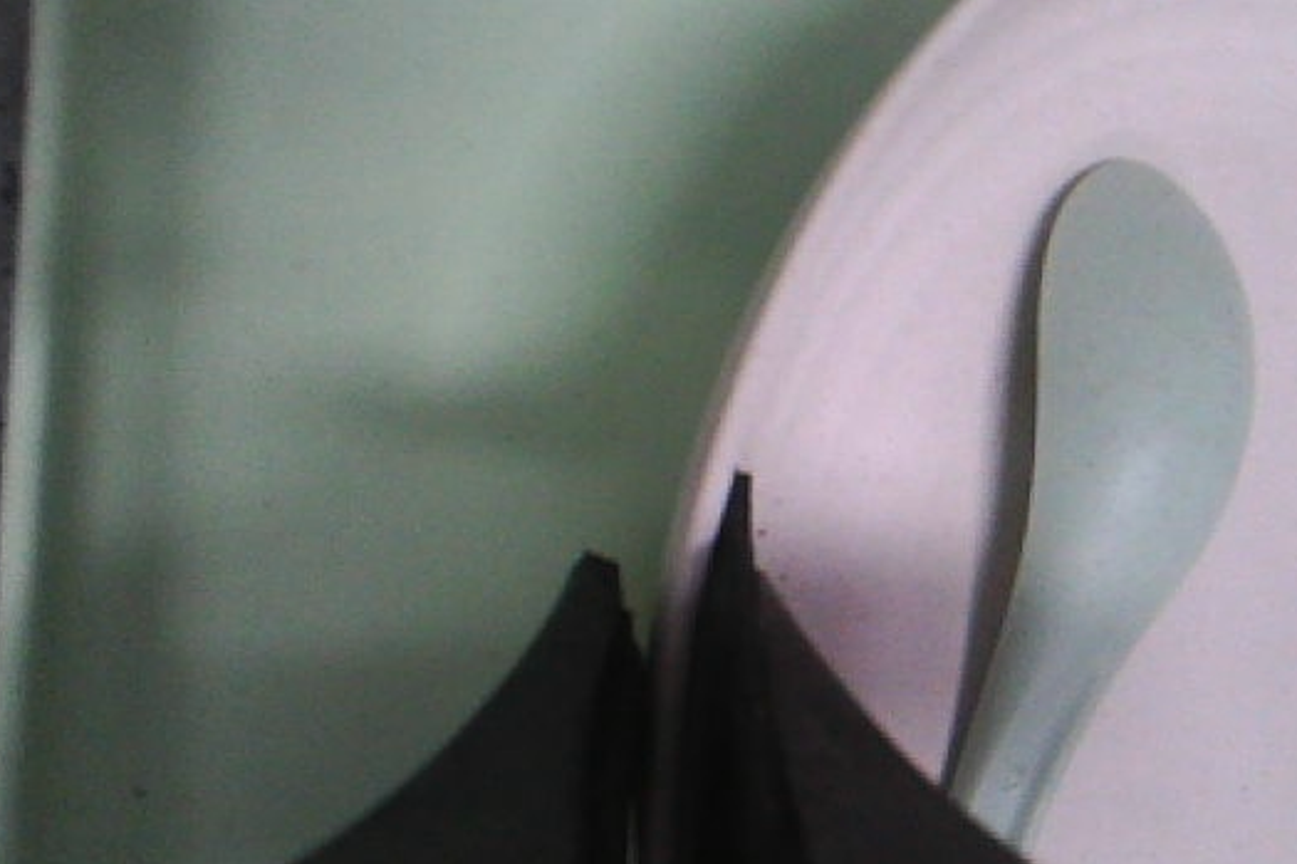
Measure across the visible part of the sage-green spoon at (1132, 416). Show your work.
Actual span ≈ 8.3 cm
Opposite edges: (1077, 731), (1174, 183)
Apparent span = √((1174 - 1077)² + (731 - 183)²) = 557 px
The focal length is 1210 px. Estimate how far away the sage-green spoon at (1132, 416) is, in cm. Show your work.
Depth = focal length · actual span / apparent span = 1210 · 8.3 / 557 = 18.0 cm
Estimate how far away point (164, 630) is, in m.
0.132
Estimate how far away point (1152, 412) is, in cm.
17.9
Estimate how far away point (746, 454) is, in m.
0.147
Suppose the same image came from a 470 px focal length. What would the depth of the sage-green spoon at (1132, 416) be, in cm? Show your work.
Depth = focal length · actual span / apparent span = 470 · 8.3 / 557 = 7.0 cm
